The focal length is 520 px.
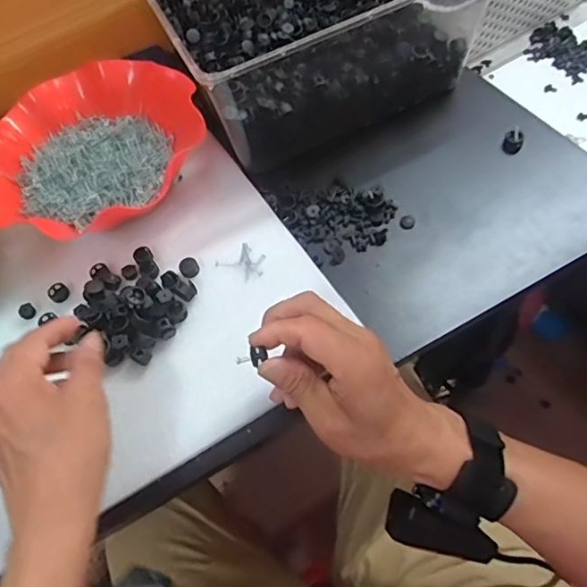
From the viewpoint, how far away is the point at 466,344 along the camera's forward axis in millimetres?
996

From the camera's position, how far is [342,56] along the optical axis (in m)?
0.56

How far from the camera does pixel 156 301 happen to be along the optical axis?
441 millimetres

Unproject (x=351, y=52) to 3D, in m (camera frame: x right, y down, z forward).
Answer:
(0.065, -0.271, 0.565)

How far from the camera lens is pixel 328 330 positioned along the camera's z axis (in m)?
0.33

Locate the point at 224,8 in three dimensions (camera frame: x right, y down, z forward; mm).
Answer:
(-82, -341, 587)

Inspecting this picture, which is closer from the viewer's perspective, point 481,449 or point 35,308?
point 481,449

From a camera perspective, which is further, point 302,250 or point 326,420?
point 302,250

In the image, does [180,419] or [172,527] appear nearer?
[180,419]

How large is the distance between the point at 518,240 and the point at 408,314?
0.12 metres

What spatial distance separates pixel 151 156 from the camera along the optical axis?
0.50 m

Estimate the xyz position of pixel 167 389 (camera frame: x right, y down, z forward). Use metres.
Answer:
(-0.102, 0.076, 0.416)

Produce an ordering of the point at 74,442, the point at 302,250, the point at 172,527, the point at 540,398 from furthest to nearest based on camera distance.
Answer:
1. the point at 540,398
2. the point at 172,527
3. the point at 302,250
4. the point at 74,442

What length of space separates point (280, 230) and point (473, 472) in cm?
24.5

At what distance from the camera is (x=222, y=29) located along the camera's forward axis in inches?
22.29

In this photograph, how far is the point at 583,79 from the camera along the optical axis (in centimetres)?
69.9

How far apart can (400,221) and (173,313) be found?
0.22 meters

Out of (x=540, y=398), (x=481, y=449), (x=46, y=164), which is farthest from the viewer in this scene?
(x=540, y=398)

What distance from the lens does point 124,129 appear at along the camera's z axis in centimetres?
54.1

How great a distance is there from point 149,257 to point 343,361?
0.23m

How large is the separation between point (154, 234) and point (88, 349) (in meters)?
0.16

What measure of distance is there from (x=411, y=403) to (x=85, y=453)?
208 millimetres

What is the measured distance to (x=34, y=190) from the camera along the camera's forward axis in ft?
1.61
